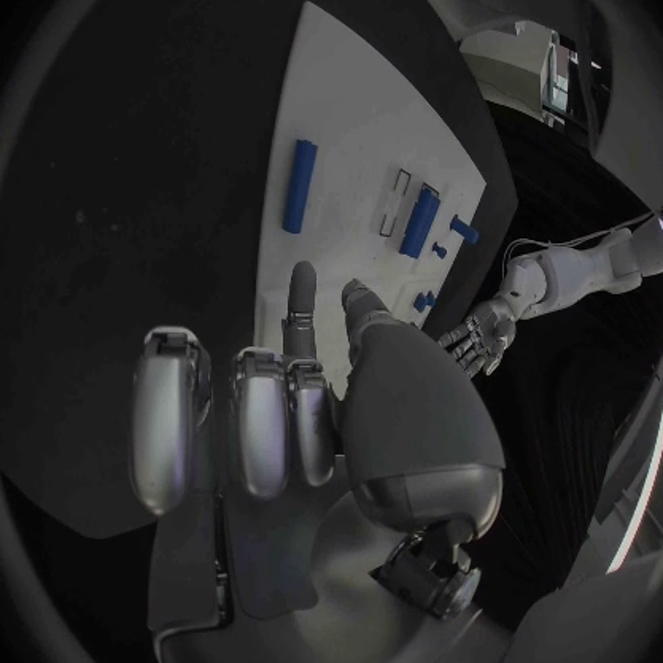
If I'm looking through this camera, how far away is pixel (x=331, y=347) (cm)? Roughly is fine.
Roughly 25 cm.
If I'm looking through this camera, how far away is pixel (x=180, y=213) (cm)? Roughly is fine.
Roughly 10 cm.
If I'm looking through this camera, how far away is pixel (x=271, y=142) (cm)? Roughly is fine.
Roughly 11 cm.
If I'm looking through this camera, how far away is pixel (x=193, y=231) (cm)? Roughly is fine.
Roughly 11 cm.
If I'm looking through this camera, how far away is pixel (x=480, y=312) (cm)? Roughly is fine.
Roughly 39 cm.
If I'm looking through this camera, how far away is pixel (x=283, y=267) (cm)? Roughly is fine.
Roughly 16 cm.
